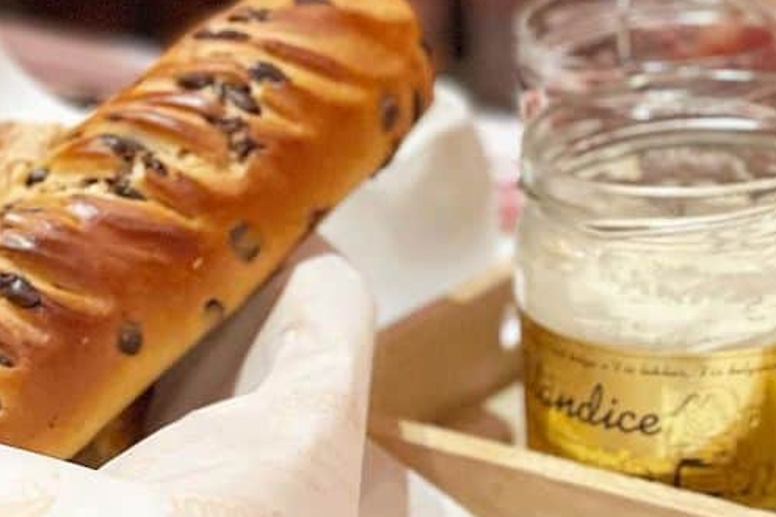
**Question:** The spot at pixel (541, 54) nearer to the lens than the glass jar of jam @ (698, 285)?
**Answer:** No.

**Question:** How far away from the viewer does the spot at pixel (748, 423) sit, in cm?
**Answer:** 83.7cm.

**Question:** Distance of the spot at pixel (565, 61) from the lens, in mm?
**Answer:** 1007mm.

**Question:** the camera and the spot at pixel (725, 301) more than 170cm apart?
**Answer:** No.

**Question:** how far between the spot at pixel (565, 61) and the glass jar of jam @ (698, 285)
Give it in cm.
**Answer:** 18.3cm.

